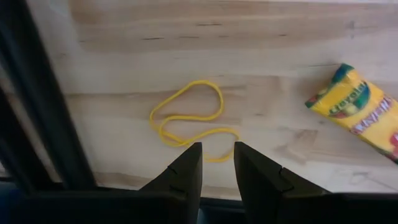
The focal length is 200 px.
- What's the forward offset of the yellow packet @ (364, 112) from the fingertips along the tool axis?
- 0.023 m.
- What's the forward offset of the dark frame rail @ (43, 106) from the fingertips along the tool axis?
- 0.056 m.
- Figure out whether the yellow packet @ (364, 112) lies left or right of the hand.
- Right.
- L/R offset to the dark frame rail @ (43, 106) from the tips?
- Left by 0.137 m.
